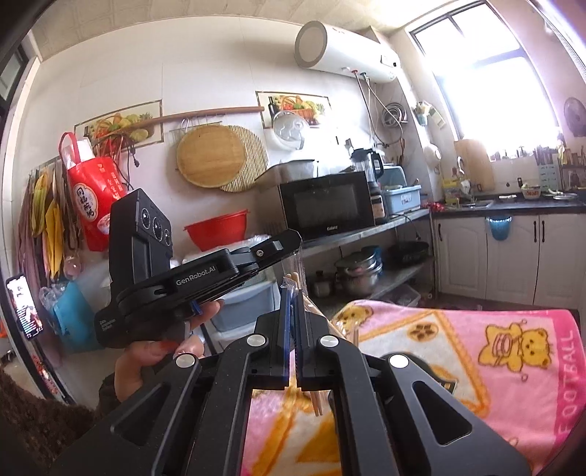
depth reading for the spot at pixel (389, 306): 67.7 centimeters
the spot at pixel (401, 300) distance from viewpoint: 124.6 centimeters
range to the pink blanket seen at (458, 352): 36.1 centimeters
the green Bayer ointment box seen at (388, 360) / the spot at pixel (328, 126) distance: no green Bayer ointment box visible
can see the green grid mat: false
